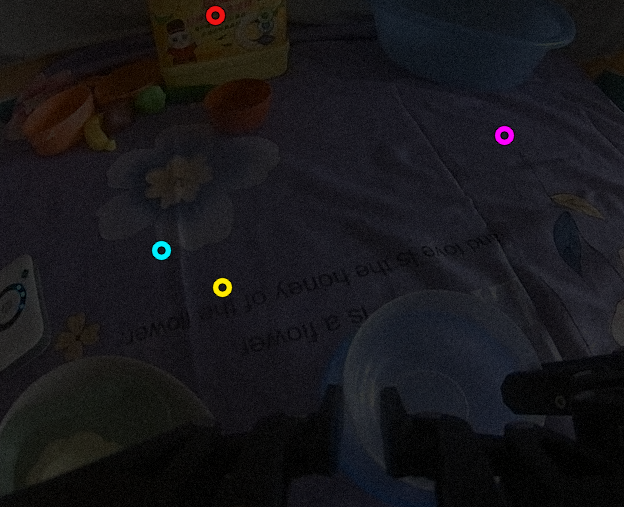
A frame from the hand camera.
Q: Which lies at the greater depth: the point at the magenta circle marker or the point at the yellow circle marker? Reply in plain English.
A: Checking the point at the magenta circle marker against the point at the yellow circle marker, the farther from the camera turns out to be the point at the magenta circle marker.
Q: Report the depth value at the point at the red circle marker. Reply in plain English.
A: Looking through the camera, the point at the red circle marker is about 15.1 in away.
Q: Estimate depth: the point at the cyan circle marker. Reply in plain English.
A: The camera is separated from the point at the cyan circle marker by 12.2 in.
